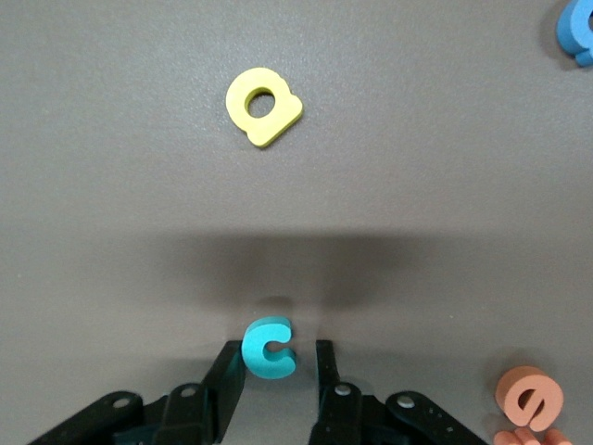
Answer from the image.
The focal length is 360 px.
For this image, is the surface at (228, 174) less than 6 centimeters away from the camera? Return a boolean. False
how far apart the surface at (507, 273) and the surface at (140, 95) Roughly 16.8 centimeters
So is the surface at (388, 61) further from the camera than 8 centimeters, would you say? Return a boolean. True
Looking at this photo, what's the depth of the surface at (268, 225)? Roughly 14.8 centimeters
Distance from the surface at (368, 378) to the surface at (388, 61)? Roughly 13.3 centimeters
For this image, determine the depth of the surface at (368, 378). Roughly 15.9 centimeters
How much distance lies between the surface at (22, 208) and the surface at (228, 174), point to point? Roughly 8.5 centimeters
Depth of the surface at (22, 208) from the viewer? Roughly 14.5 centimeters
